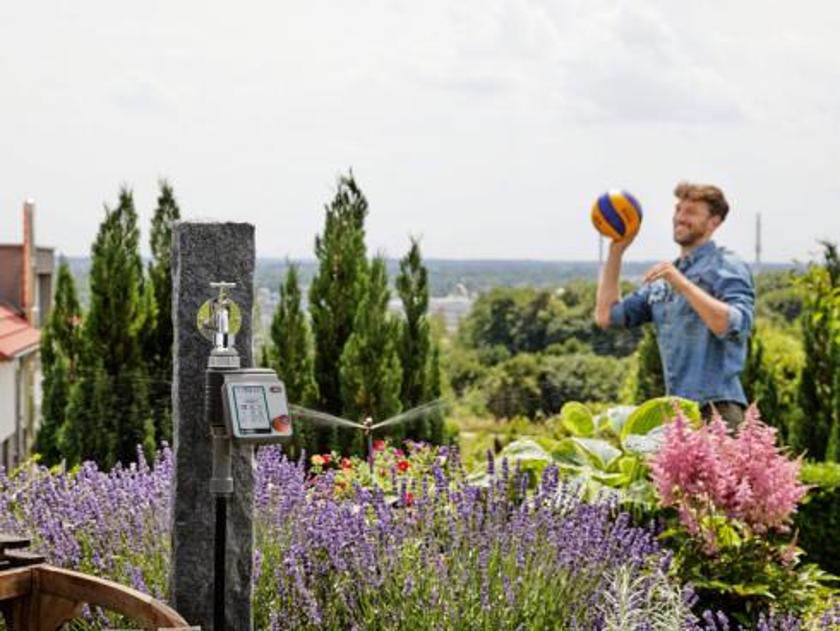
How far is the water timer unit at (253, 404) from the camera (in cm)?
309.2
